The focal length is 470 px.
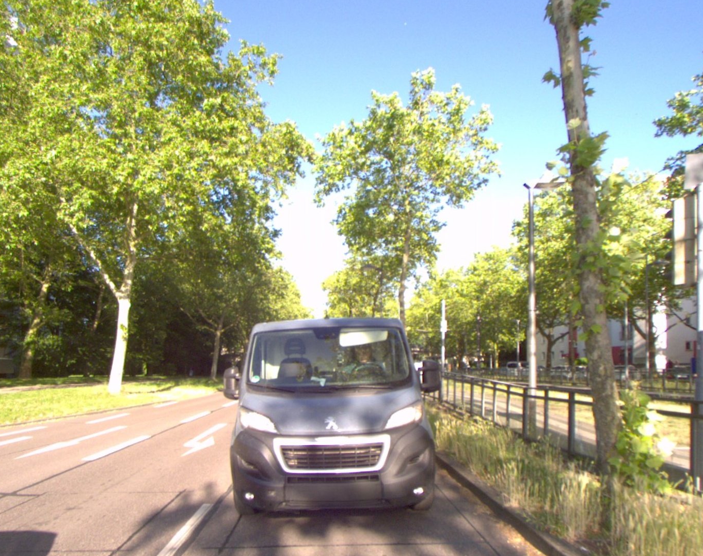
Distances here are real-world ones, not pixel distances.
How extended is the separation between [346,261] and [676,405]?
17.1 m

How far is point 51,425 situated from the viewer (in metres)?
13.7

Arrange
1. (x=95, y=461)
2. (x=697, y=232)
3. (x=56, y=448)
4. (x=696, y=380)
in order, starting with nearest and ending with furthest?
(x=696, y=380) → (x=697, y=232) → (x=95, y=461) → (x=56, y=448)

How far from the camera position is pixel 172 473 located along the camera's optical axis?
707cm

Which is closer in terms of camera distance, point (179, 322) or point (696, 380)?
point (696, 380)

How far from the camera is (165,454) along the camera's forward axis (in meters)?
8.76

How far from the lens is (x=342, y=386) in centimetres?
574

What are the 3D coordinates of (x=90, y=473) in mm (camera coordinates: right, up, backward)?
(-4550, -3286, -7251)

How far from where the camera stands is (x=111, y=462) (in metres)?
8.05

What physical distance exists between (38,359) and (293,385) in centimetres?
3360

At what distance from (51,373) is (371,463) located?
37.6m

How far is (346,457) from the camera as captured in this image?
12.8 feet

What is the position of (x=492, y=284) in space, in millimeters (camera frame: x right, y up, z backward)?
(11943, -769, -43281)

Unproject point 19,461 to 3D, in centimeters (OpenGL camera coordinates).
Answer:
(-652, -348, -810)

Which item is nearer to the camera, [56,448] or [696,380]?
[696,380]

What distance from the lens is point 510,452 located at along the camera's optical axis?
296 inches

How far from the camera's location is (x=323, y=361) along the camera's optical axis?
6.17 meters

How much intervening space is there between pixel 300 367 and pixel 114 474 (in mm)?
3966

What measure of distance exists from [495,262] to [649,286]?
1413 cm

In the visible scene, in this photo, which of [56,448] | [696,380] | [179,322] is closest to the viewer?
[696,380]

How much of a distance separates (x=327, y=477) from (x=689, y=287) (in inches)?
199

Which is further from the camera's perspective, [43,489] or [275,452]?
[43,489]

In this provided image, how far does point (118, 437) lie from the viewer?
36.7ft
